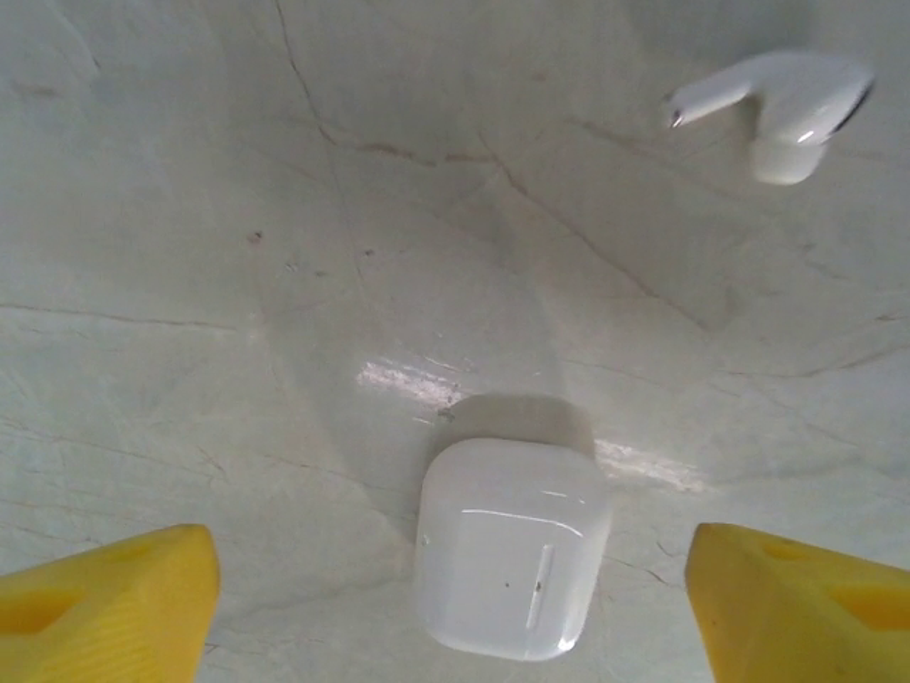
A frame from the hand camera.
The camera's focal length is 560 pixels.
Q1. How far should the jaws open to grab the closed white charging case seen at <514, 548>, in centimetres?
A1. 4.4 cm

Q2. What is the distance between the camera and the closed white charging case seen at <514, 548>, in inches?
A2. 5.0 in

